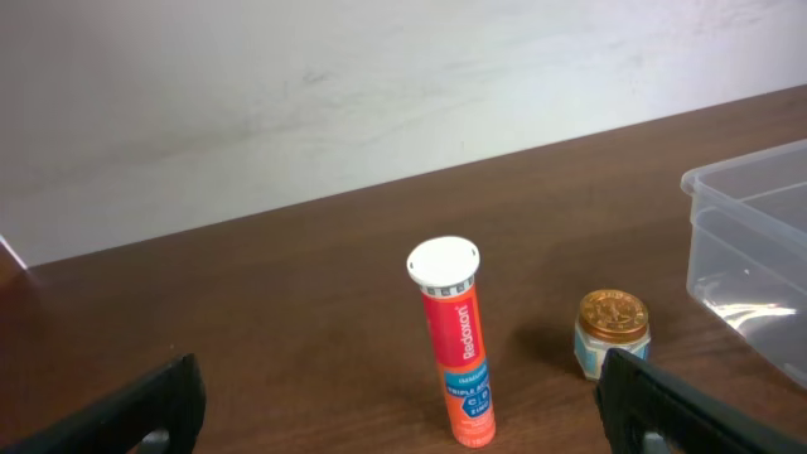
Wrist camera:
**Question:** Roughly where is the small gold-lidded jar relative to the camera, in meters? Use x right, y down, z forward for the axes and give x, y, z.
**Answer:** (0.121, 0.058, 0.240)

